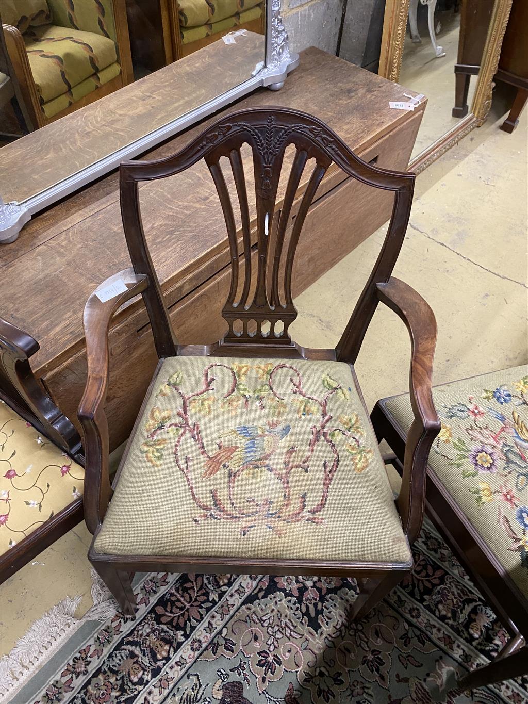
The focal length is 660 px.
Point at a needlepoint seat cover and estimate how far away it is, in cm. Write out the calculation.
Pixel: (254, 466)
Edge pixels: (125, 460), (384, 474)
Size in pixels = √((384 − 125)² + (474 − 460)²) = 259 px
Actual size ≈ 47.0 cm
Depth = focal length × actual size ÷ size in pixels = 660 × 47.0 ÷ 259 = 119.8 cm
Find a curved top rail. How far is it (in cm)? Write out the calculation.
Pixel: (263, 138)
Edge pixels: (124, 161), (413, 174)
Size in pixels = √((413 − 124)² + (174 − 161)²) = 289 px
Actual size ≈ 49.8 cm
Depth = focal length × actual size ÷ size in pixels = 660 × 49.8 ÷ 289 = 113.7 cm
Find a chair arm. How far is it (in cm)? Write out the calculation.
Pixel: (98, 391)
Edge pixels: (90, 530), (113, 275)
Size in pixels = √((113 − 90)² + (530 − 275)²) = 256 px
Actual size ≈ 43.2 cm
Depth = focal length × actual size ÷ size in pixels = 660 × 43.2 ÷ 256 = 111.4 cm
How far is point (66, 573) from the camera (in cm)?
149.6
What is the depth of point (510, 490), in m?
1.217
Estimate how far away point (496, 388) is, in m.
1.352
